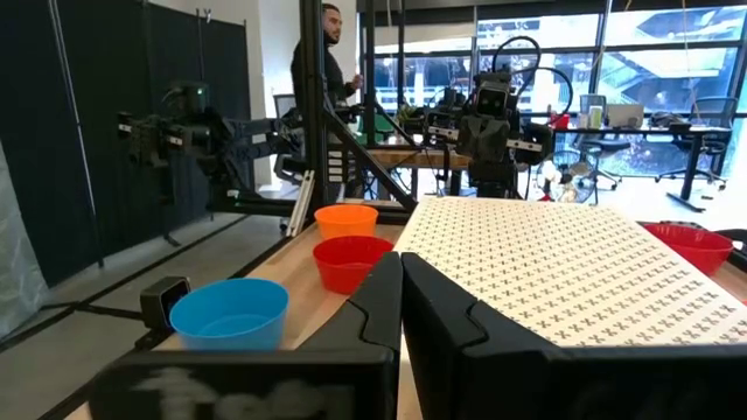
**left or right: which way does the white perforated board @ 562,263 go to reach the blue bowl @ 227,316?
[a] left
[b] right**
a

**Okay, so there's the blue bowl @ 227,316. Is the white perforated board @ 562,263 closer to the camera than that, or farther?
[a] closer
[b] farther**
a

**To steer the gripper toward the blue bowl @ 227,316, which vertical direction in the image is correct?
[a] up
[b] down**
b

